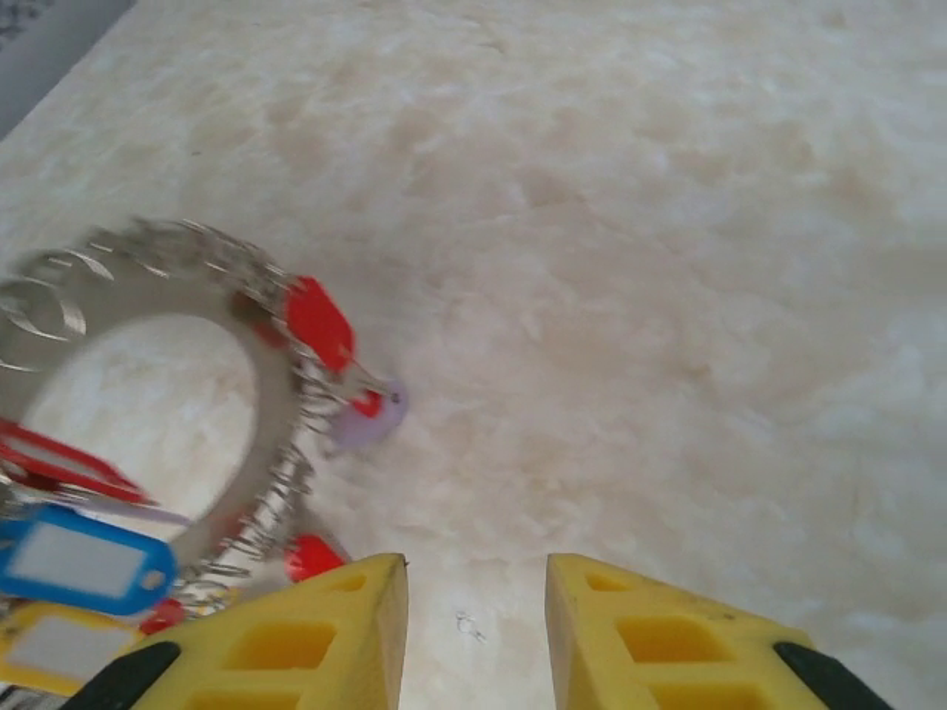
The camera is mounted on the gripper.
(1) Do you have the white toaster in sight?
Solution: no
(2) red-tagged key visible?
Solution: yes
